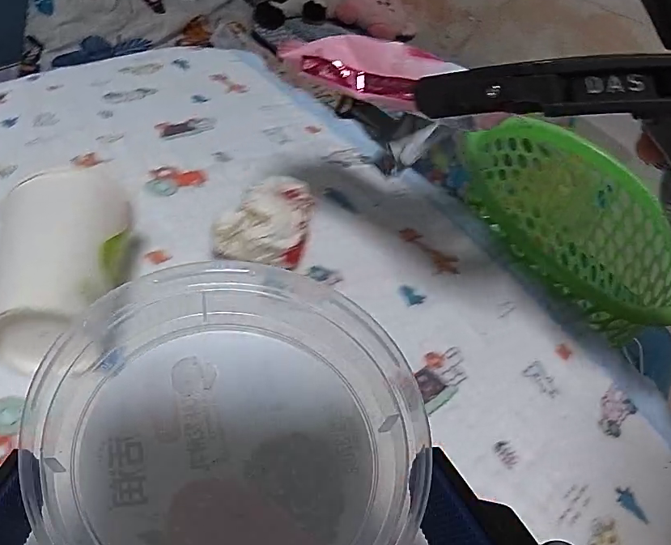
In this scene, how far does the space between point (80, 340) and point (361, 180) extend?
0.322 meters

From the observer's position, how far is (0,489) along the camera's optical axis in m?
0.077

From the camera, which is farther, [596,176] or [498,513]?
[596,176]

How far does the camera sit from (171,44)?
1055 mm

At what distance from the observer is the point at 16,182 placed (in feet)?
0.978

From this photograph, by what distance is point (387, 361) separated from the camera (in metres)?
0.114

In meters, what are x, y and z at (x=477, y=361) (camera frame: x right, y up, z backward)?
(0.086, -0.050, -0.285)

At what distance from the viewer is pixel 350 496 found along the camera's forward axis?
102mm

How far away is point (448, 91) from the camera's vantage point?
200mm

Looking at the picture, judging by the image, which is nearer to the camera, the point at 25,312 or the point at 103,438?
the point at 103,438

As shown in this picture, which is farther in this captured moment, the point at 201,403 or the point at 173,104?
the point at 173,104

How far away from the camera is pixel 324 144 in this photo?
16.94 inches

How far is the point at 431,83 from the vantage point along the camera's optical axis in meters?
0.204

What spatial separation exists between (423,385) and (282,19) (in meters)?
1.261

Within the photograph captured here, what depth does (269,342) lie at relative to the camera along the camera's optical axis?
0.358 ft

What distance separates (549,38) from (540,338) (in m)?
0.964

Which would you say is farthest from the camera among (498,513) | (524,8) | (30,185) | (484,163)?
(524,8)

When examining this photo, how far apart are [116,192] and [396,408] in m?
0.184

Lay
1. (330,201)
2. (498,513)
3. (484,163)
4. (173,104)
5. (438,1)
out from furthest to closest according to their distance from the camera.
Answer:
(438,1) → (484,163) → (173,104) → (330,201) → (498,513)

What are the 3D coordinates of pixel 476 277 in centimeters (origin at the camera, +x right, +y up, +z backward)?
(10.0, -0.2, -34.5)

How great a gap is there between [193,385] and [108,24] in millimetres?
1144

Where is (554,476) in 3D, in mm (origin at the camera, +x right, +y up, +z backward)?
(125, -105, -239)

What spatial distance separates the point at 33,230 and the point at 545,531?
0.287 metres
